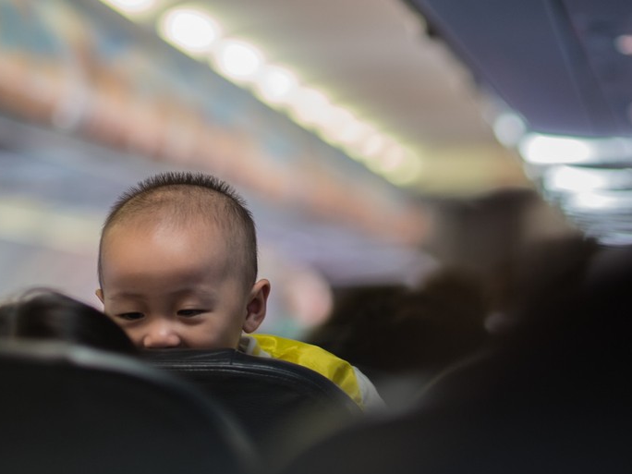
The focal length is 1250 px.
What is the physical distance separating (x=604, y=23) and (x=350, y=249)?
12645 mm

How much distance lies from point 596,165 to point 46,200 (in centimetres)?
506

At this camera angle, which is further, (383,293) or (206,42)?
(206,42)

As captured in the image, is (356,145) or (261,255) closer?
(356,145)

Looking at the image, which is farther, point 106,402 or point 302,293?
point 302,293

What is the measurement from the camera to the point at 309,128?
1283 centimetres

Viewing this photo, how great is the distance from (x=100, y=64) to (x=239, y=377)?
7.05 m

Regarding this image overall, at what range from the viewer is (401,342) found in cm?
327

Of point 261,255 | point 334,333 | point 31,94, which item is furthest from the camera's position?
point 261,255

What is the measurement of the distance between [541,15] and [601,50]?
0.94 meters

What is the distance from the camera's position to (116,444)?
33.4 inches

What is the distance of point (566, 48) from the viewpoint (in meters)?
6.20

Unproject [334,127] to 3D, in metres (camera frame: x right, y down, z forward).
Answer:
(0.20, -1.15, 13.14)

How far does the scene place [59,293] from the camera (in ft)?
3.65

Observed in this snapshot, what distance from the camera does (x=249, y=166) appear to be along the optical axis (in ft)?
35.7

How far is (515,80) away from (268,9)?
2.05 meters

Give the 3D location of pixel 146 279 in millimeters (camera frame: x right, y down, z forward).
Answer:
(-254, 64, 1884)

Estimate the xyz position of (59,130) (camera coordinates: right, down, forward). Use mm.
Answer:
(-1576, -653, 7739)

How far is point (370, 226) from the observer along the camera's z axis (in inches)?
636

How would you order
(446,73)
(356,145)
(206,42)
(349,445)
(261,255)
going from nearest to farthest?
(349,445) < (206,42) < (446,73) < (356,145) < (261,255)

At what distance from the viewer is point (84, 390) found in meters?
0.82

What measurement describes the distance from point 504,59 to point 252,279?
4.59 meters

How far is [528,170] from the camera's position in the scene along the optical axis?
39.3 ft
